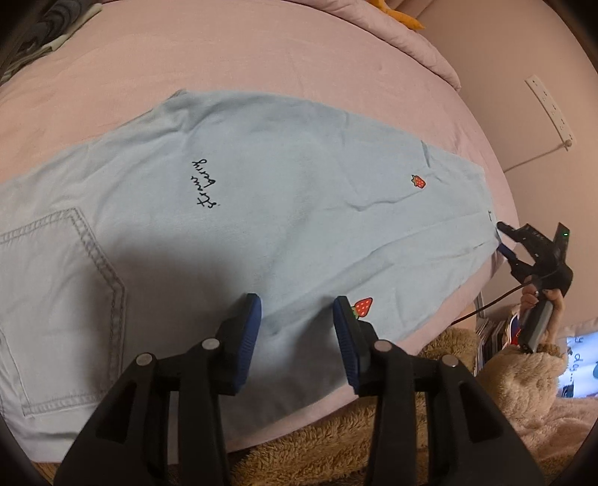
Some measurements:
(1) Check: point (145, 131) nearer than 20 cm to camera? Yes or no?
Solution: yes
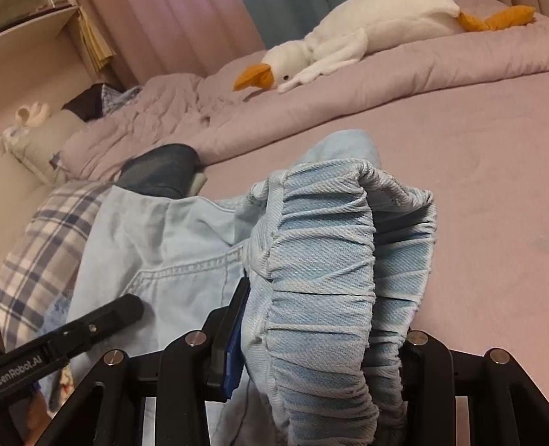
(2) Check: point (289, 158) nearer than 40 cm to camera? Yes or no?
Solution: no
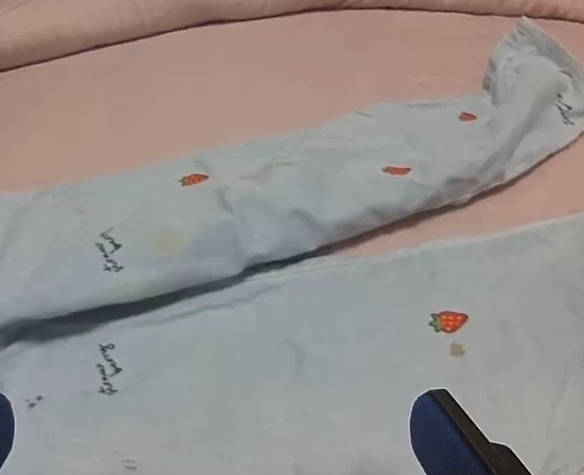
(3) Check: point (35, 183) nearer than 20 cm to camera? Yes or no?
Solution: no
